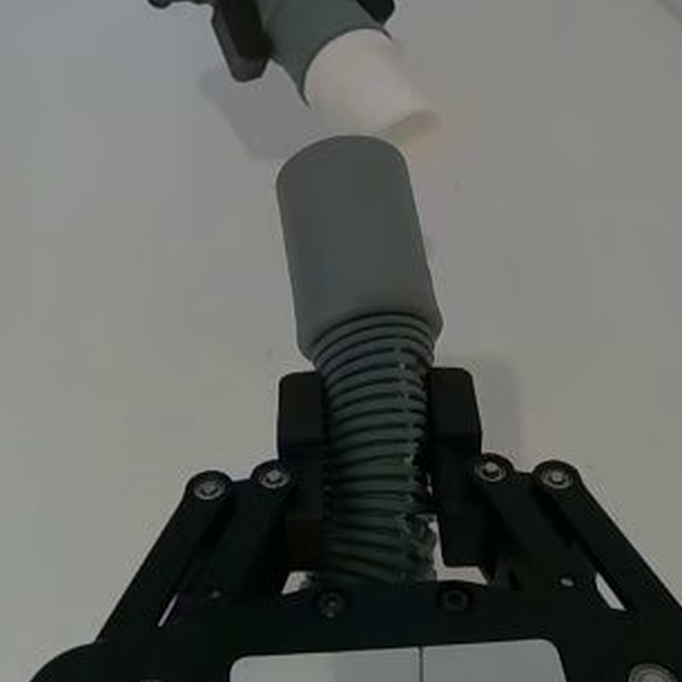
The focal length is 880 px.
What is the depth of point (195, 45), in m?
0.42
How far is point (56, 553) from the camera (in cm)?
27.3
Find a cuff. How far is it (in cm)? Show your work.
Pixel: (351, 252)
Opposite edges: (286, 255), (420, 231)
Apparent span = sqrt((420 - 286)^2 + (255 - 231)^2) = 136 px
Real span: about 2.8 cm
Depth = focal length * real span / apparent span = 880 * 2.8 / 136 = 18.1 cm
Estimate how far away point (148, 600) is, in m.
0.13
